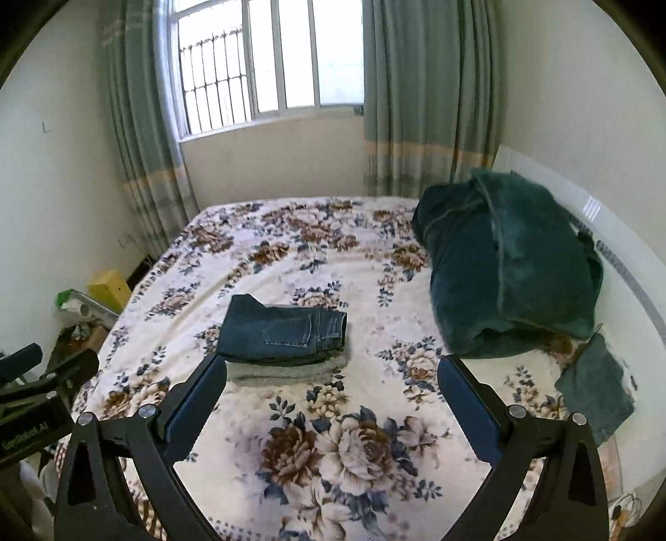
Please tell me the depth of the point at column 127, row 178 as seen from the camera. I need it in m. Tell me briefly.
=> Roughly 1.5 m.
Taking the point at column 365, row 366 as the reference, how far behind it is the point at column 292, row 169 in depth (m)? Tell me briefly.
=> Roughly 0.9 m farther from the camera.
Given 0.3 m, is the point at column 381, row 458 nearer the camera than that?
=> no
Between the point at column 303, row 128 and the point at column 409, row 490, which is nearer the lens? Tell me briefly.
=> Should be the point at column 409, row 490.
is the point at column 143, row 190 closer than 0.8 m to the camera
=> no
Estimate the real-world distance between the point at column 365, row 366 and the point at column 292, row 169. I need it in m. Tell me briefly.
=> About 1.4 m, straight-line.
